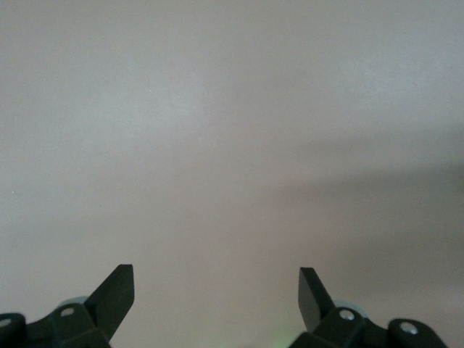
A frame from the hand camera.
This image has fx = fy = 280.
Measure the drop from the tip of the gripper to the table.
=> The drop is 42.5 cm.
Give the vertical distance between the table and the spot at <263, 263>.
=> It's 0.0 cm up.
